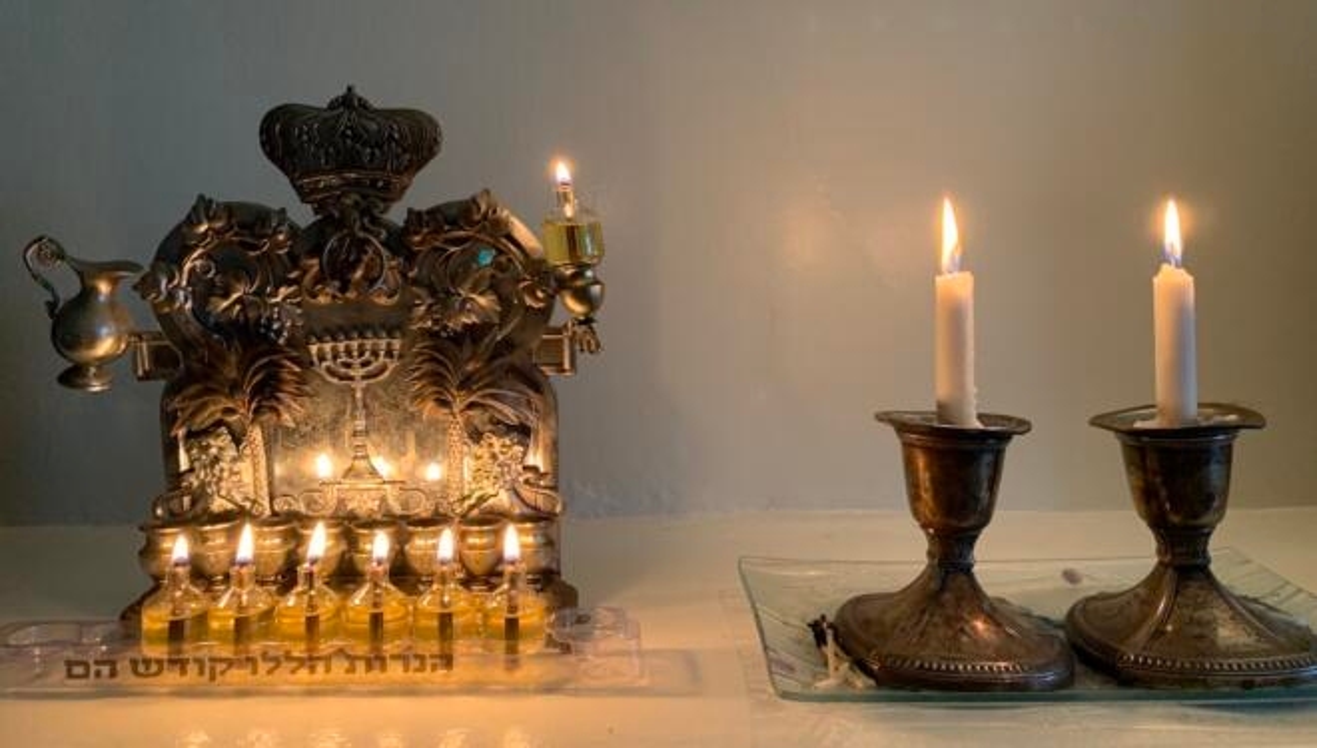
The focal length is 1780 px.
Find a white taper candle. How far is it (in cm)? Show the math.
Pixel: (1174, 332)
Edge pixels: (1170, 200), (1178, 425)
Span in pixels = √((1178 − 1170)² + (425 − 200)²) = 225 px
Physical span ≈ 8.4 cm
Depth = focal length × physical span ÷ span in pixels = 1780 × 8.4 ÷ 225 = 66.5 cm
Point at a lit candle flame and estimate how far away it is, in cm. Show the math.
Pixel: (950, 238)
Edge pixels: (946, 198), (952, 272)
Span in pixels = √((952 − 946)² + (272 − 198)²) = 74 px
Physical span ≈ 2.8 cm
Depth = focal length × physical span ÷ span in pixels = 1780 × 2.8 ÷ 74 = 67.4 cm
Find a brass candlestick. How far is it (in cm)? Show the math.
Pixel: (948, 587)
Edge pixels: (932, 413), (956, 689)
Span in pixels = √((956 − 932)² + (689 − 413)²) = 277 px
Physical span ≈ 10.3 cm
Depth = focal length × physical span ÷ span in pixels = 1780 × 10.3 ÷ 277 = 66.2 cm
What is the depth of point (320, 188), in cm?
73.3
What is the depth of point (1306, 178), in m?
0.964
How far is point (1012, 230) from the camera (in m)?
0.957
